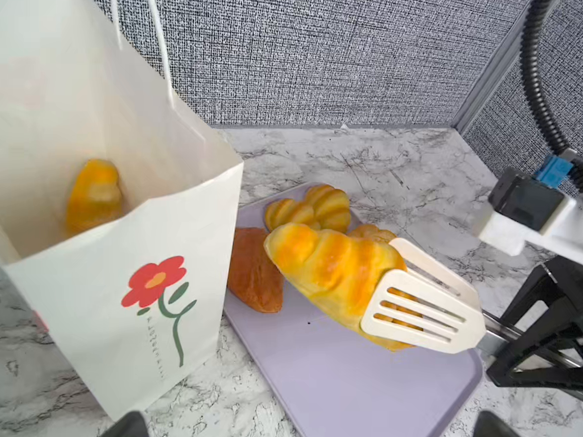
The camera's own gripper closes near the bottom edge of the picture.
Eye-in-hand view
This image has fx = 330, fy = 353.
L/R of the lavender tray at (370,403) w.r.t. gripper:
Right.
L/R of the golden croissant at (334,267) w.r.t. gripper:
Right.
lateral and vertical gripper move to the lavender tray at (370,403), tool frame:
Right by 7.8 cm; down by 25.0 cm.
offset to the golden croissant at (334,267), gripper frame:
Right by 2.1 cm; down by 3.1 cm; forward by 13.6 cm.
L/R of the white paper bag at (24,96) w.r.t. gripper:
Left.
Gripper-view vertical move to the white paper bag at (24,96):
Up.
